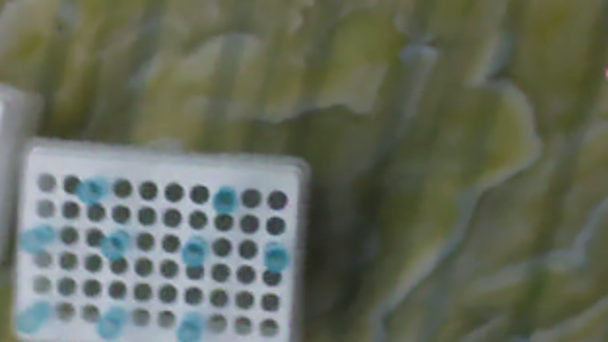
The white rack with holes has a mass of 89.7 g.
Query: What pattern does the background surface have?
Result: It has a marbled, stone-like pattern with pale, wavy veins.
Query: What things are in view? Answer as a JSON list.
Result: ["white rack with rows of round holes", "blue translucent pieces", "pale object at the left edge", "greenish veined surface"]
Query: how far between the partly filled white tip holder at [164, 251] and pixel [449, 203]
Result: 14.0 centimetres
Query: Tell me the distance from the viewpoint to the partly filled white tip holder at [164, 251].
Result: 34.8 centimetres
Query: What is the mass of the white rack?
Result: 89.7 g
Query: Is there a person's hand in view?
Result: No, no hand is visible.
